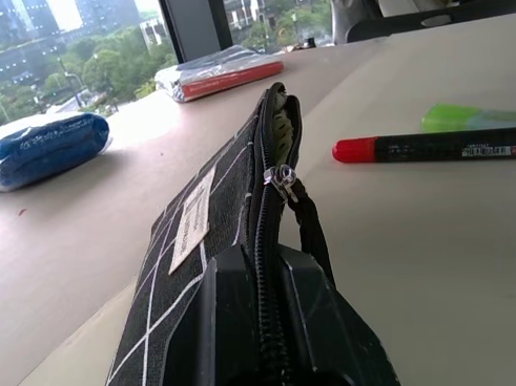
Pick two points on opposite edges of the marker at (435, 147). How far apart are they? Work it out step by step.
Real span ≈ 1.8 cm
Edge pixels: (434, 133), (436, 161)
Span in the image = √((436 − 434)² + (161 − 133)²) = 28 px
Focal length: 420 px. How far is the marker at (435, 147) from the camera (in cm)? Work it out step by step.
Depth = focal length × real span / span in the image = 420 × 1.8 / 28 = 27.0 cm
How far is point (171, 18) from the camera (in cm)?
88.0
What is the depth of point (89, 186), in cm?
45.9
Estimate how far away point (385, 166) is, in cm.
29.1
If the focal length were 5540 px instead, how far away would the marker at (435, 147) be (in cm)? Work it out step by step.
Depth = focal length × real span / span in the image = 5540 × 1.8 / 28 = 356.1 cm
